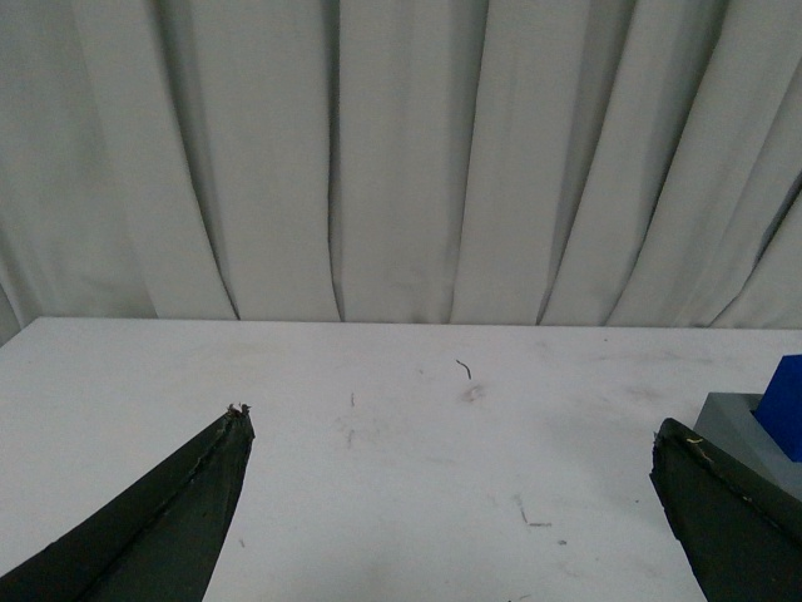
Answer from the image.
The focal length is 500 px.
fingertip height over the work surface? About 26.5 cm
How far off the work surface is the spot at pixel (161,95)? About 26.4 cm
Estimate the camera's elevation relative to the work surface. About 33.5 cm
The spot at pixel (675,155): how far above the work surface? About 22.1 cm
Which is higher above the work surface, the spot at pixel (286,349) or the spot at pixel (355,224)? The spot at pixel (355,224)
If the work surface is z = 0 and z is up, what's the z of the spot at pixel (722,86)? About 28.6 cm
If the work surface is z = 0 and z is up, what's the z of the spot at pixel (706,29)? About 32.9 cm
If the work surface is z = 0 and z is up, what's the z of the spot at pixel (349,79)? About 28.1 cm
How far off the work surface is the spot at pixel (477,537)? About 0.0 cm
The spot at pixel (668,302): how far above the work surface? About 4.1 cm
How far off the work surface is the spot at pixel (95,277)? About 5.7 cm
